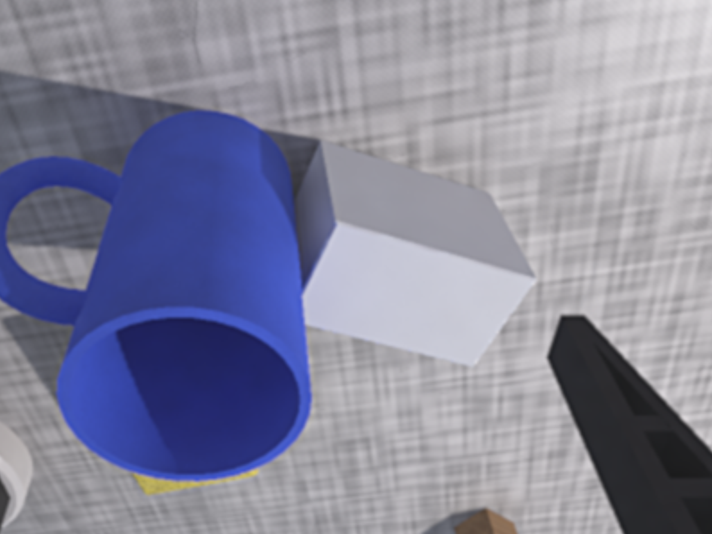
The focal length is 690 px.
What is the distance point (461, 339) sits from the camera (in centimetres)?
24.7

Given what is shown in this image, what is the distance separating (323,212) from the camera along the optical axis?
0.226 meters

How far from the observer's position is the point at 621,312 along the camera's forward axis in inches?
12.87

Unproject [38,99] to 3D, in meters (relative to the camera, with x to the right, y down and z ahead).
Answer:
(-0.112, -0.059, 0.231)

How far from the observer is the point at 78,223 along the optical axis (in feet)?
0.862

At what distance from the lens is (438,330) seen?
0.243 m

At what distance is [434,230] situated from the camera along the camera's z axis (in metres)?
0.233

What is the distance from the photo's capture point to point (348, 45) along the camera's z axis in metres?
0.236

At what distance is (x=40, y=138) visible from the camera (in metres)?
0.240

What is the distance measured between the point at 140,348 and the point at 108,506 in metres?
0.199

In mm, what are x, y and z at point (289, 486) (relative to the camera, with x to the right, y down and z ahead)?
(-37, 121, 379)

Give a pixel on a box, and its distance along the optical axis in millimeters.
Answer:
[404, 257], 222 millimeters

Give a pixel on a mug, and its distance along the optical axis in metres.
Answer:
[173, 260], 0.169 metres
